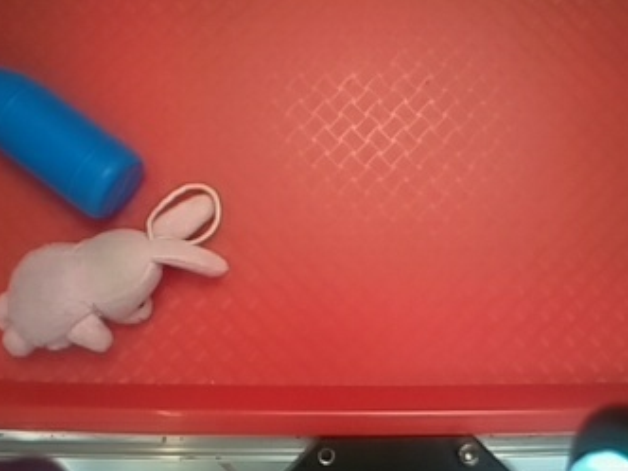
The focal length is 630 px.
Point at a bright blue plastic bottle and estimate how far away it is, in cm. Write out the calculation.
Position in the image: (50, 137)
Edges: (3, 151), (48, 90)
Apparent size = √((48 − 3)² + (151 − 90)²) = 76 px
Actual size ≈ 3.2 cm
Distance = focal length × actual size ÷ apparent size = 630 × 3.2 ÷ 76 = 26.5 cm
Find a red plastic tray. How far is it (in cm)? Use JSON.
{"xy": [483, 93], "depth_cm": 28.6}
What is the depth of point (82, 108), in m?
0.283
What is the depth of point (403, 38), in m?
0.287
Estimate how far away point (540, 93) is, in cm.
28.6
